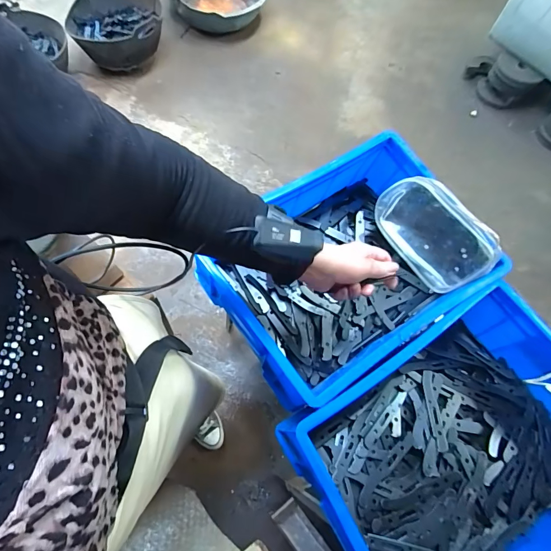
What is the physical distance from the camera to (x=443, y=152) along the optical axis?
1899mm

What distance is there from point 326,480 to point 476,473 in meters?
0.242

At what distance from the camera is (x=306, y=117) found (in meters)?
1.687

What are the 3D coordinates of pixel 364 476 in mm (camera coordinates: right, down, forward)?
(120, 279, 497)

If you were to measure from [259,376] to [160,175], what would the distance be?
101.0 cm

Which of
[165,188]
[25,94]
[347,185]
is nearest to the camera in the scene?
[25,94]

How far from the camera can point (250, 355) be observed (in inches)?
47.49

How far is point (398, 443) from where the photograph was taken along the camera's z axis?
0.522 meters

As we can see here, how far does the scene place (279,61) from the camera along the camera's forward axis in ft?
5.880

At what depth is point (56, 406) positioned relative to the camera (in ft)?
0.528

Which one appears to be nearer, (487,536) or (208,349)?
(487,536)

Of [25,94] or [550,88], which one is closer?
[25,94]

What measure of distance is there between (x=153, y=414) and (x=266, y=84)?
1741 mm

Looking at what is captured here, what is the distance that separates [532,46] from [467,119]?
1.131 ft

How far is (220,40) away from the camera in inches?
72.93

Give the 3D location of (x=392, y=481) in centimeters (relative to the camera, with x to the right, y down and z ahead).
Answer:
(15.8, 28.6, 50.1)

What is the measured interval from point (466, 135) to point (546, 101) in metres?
0.315

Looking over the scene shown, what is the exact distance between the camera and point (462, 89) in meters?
1.906

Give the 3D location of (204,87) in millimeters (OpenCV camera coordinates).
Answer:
(-341, -864, 1680)

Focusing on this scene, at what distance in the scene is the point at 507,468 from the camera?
1.750 feet

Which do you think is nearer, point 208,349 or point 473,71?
point 208,349

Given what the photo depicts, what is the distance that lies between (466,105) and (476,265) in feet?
5.430

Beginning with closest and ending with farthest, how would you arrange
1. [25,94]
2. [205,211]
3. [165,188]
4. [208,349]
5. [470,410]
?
[25,94] → [165,188] → [205,211] → [470,410] → [208,349]
